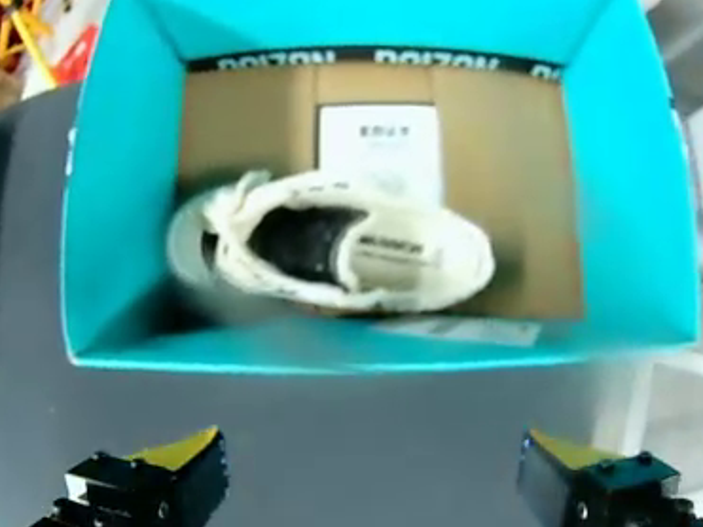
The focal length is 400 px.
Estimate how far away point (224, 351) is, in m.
0.220
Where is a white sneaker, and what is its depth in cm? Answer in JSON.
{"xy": [313, 237], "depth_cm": 27.1}
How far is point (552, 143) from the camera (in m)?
0.343
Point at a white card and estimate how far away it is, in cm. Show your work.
Pixel: (381, 143)
Opposite edges: (319, 154), (440, 154)
Size in the image = 440 - 319 = 121 px
Real size ≈ 11.0 cm
Depth = focal length × real size / size in the image = 400 × 11.0 / 121 = 36.4 cm
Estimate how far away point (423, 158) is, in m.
0.346
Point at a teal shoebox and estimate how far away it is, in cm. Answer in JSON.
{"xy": [179, 19], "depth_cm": 25.4}
